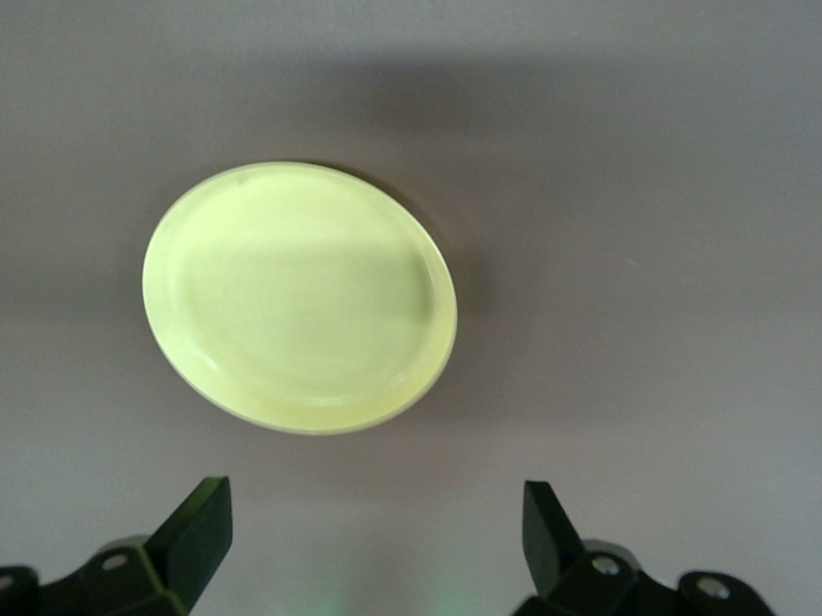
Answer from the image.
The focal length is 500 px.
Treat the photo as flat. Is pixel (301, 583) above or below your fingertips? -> below
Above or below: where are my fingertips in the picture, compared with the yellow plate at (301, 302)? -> below
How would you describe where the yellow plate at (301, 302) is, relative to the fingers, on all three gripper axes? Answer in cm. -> 5.8 left, then 4.7 up, then 15.2 forward
